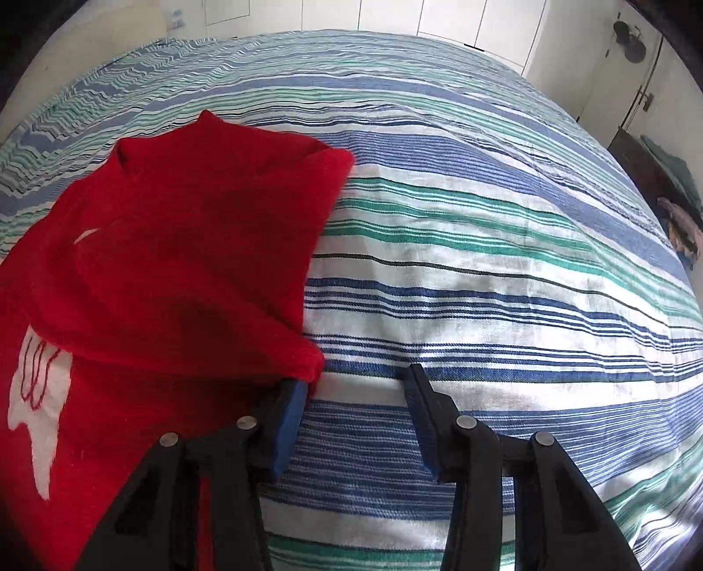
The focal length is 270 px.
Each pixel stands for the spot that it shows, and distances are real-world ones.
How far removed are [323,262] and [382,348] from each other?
0.183 ft

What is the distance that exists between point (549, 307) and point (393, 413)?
0.12m

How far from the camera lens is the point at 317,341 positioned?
0.13 m

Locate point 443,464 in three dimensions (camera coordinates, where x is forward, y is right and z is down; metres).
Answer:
(0.065, 0.026, 0.046)

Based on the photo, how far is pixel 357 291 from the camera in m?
0.14

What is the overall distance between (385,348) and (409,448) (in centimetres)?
4.9

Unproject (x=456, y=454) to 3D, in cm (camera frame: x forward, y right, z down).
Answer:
(6.7, 3.1, 4.5)

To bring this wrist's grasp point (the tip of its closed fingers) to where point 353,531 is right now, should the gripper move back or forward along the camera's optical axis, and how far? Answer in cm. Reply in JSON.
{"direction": "back", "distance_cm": 4.0}

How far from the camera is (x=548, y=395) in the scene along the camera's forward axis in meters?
0.12

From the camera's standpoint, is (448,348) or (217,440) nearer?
(217,440)

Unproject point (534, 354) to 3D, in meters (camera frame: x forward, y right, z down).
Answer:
(0.127, 0.104, 0.029)

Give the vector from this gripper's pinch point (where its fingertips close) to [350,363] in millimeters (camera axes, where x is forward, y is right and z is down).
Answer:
(-4, -2, -8)

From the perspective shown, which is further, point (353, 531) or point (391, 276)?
point (391, 276)

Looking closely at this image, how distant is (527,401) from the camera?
0.12 m

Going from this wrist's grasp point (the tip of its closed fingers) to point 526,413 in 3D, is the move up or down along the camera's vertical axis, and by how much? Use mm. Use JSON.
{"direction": "down", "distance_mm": 23}

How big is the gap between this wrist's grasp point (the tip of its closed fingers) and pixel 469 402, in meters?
0.06

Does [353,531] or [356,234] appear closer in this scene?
[353,531]

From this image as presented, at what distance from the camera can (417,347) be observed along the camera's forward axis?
5.02 inches

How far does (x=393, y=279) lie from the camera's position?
14.0cm

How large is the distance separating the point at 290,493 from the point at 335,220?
0.479 feet

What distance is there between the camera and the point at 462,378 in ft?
0.40

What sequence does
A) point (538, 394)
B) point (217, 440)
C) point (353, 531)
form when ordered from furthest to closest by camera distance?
1. point (538, 394)
2. point (353, 531)
3. point (217, 440)

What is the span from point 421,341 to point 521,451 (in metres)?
0.07

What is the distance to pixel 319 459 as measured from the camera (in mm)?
105

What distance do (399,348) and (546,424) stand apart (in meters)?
0.10

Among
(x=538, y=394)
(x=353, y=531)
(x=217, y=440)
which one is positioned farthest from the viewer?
(x=538, y=394)

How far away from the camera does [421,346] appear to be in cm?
12.8
